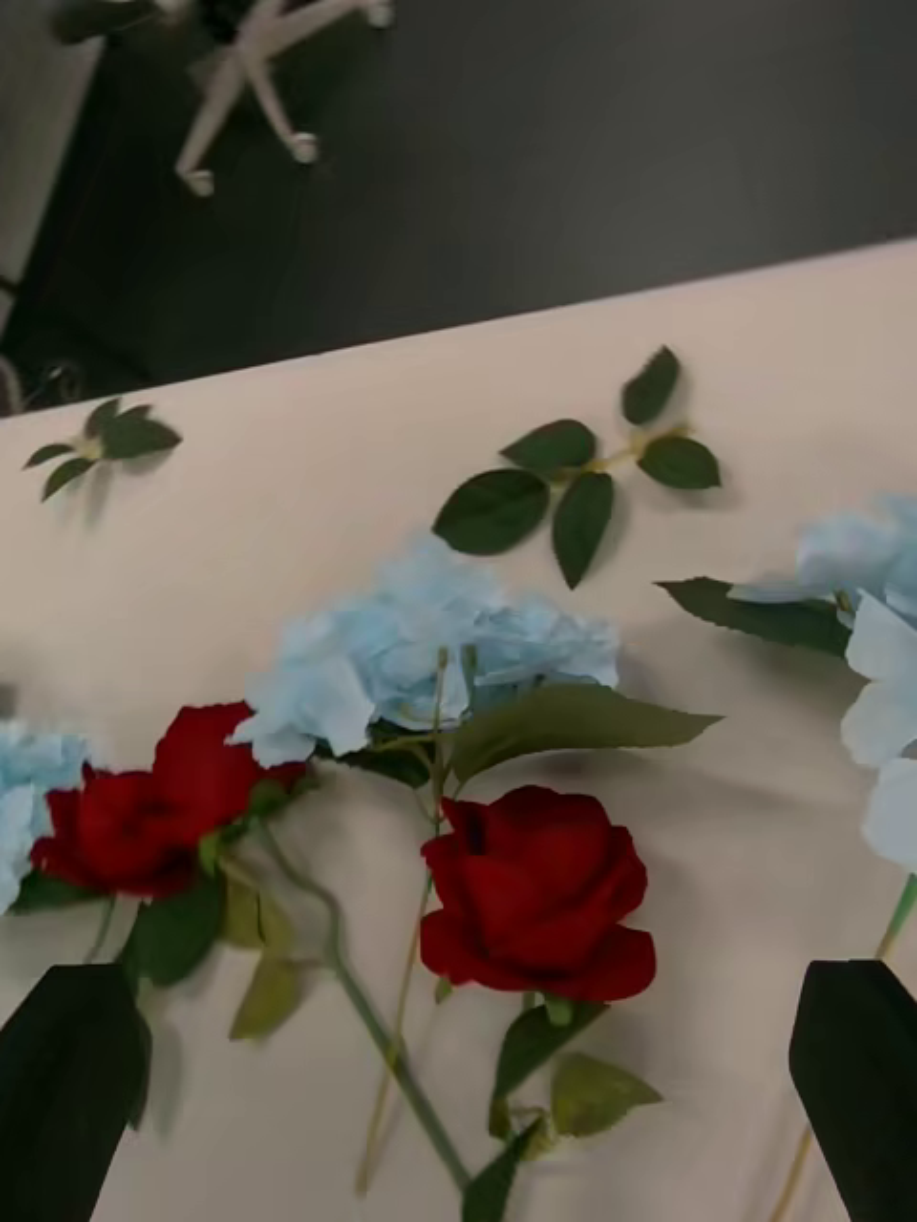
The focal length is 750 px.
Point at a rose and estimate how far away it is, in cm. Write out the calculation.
Location: (537, 896)
Edges: (436, 894), (644, 894)
Span in pixels = 644 - 436 = 208 px
Physical span: about 8.1 cm
Depth = focal length * physical span / span in pixels = 750 * 8.1 / 208 = 29.2 cm
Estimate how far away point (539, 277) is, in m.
1.467
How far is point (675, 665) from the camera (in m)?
0.333
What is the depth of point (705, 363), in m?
0.365
